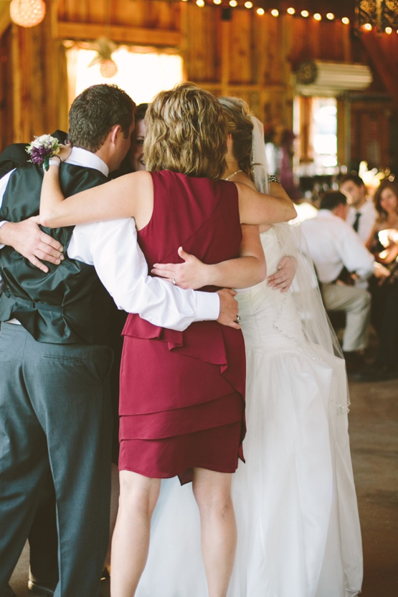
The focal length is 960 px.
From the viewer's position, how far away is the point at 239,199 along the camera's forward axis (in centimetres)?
262

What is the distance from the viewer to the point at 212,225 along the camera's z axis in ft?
8.13

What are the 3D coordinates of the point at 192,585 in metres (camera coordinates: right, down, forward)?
(-0.02, 0.83, 2.82)

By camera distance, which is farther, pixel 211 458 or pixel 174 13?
pixel 174 13

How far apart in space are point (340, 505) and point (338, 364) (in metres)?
0.42

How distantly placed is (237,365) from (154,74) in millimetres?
9778

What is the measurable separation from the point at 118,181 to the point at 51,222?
201 mm

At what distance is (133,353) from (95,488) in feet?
1.35

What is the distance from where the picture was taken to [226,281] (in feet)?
8.22

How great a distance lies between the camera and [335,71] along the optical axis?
45.0 feet

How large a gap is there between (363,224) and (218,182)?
5.30m

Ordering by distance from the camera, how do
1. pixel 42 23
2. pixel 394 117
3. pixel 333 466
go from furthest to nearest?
pixel 394 117, pixel 42 23, pixel 333 466

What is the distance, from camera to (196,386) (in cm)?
246

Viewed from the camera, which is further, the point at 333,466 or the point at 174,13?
the point at 174,13

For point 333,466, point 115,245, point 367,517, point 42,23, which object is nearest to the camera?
point 115,245

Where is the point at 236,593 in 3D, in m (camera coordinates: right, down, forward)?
(0.10, 0.82, 2.73)

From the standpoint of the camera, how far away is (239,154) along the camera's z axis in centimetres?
285

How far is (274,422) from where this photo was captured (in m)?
2.80

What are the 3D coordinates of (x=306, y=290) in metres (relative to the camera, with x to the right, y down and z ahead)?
(0.35, -0.03, 3.13)

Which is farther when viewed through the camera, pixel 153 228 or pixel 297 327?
pixel 297 327

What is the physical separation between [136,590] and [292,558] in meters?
0.48

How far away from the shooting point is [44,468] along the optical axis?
2.69m

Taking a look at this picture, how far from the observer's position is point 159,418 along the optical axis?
2.44 metres
